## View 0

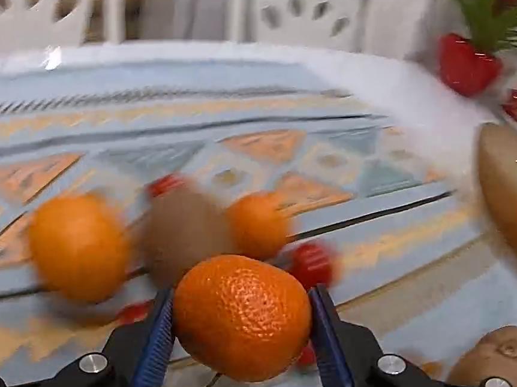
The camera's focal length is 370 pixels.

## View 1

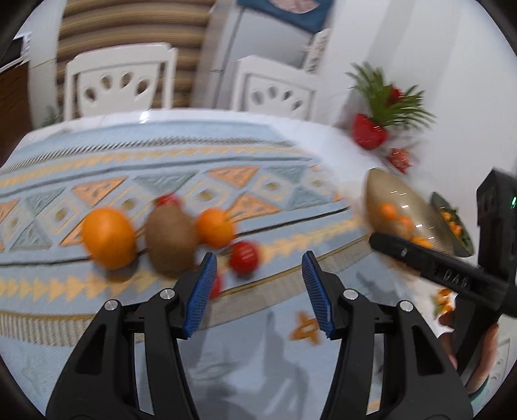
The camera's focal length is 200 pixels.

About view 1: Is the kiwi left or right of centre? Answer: Left
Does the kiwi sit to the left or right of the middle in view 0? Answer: Right
